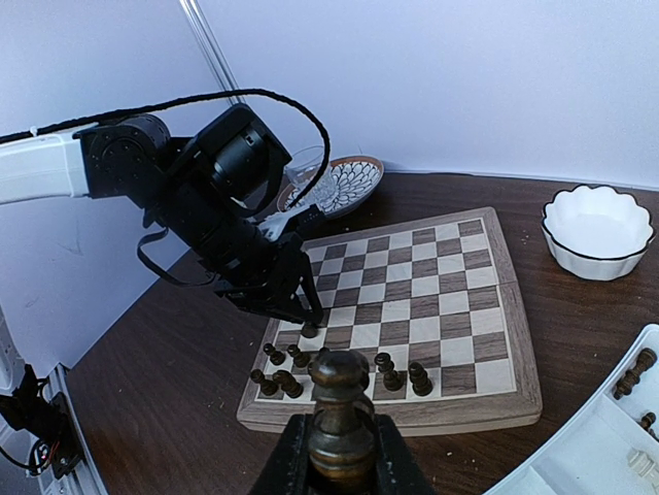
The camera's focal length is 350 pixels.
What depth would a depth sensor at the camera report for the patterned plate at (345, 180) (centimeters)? ~67.0 cm
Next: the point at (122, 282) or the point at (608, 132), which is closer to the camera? the point at (608, 132)
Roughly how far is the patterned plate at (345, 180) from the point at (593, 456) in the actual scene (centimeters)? ~59.3 cm
